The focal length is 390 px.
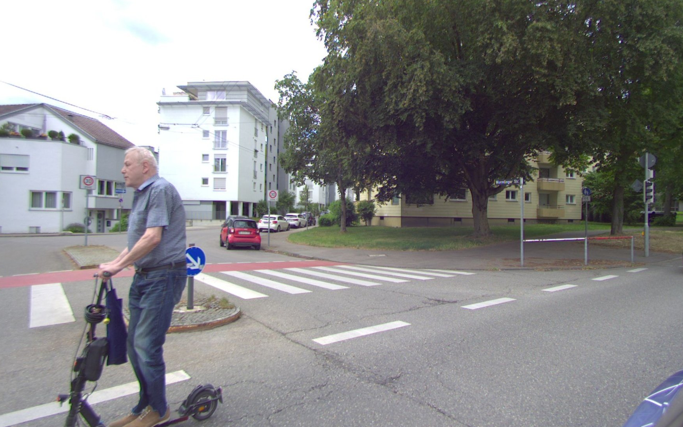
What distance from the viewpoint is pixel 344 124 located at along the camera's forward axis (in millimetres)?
17446

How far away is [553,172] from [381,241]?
29.4 m

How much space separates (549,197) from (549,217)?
2.69 m

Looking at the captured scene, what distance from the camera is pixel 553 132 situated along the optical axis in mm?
15425

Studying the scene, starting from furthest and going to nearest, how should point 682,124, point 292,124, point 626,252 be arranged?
point 292,124, point 682,124, point 626,252

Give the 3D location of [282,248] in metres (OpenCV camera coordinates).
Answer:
(-2.95, 1.64, 19.32)

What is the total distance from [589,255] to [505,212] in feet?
68.1

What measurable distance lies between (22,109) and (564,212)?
50.7m

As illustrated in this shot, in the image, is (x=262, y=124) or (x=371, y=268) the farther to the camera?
(x=262, y=124)

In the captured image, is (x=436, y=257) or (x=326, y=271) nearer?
(x=326, y=271)

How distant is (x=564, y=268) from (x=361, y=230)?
16.3 meters

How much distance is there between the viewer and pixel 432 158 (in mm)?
19878

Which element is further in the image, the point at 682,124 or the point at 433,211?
the point at 433,211

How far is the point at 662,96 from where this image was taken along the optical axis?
1685cm

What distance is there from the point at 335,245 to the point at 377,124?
6586 millimetres

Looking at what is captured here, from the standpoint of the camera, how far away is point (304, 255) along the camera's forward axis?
1669cm

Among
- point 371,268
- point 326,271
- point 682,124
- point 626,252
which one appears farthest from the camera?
point 682,124

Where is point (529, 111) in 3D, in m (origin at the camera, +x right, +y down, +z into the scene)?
(7.48, -3.91, 15.36)

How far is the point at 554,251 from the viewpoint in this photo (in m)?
17.0

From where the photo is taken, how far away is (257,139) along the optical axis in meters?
54.8

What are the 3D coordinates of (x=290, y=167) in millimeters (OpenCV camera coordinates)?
(-3707, -3246, 28470)

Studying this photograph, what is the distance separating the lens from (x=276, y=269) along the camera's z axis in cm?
1148

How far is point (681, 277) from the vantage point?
10.3 metres
